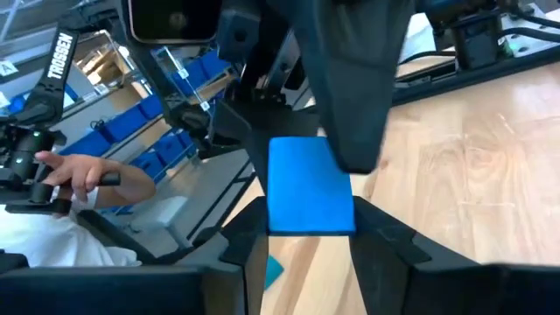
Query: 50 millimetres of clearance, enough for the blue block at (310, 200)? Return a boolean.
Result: true
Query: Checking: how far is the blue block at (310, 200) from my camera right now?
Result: 3.7 inches
